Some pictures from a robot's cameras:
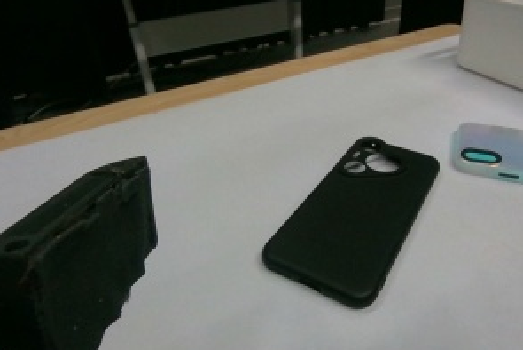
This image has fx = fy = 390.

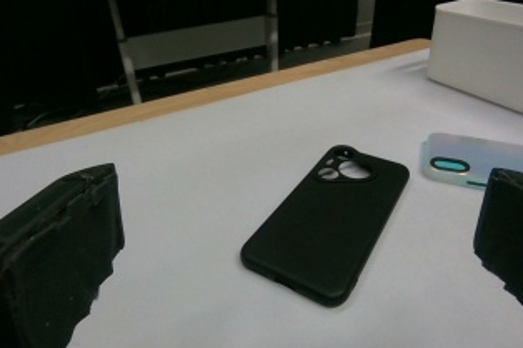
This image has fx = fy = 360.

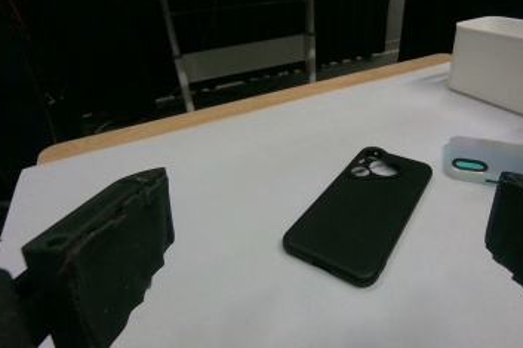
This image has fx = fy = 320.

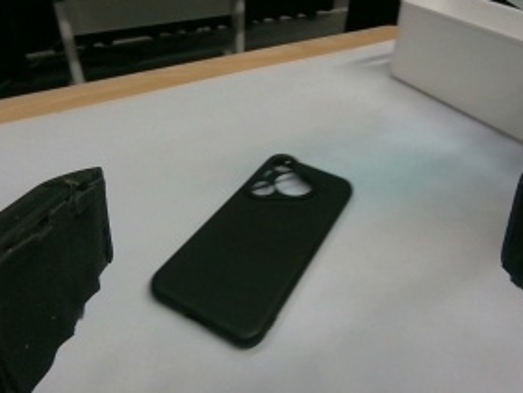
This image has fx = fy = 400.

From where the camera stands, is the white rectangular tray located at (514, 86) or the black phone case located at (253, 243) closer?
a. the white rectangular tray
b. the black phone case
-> b
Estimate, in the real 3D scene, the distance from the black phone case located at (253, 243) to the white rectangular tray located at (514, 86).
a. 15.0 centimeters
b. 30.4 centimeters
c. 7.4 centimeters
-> b
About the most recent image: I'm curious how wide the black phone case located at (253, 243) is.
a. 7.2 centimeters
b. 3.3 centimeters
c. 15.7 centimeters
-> a
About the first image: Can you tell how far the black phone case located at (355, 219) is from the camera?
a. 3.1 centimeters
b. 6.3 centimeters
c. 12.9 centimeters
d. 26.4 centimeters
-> d
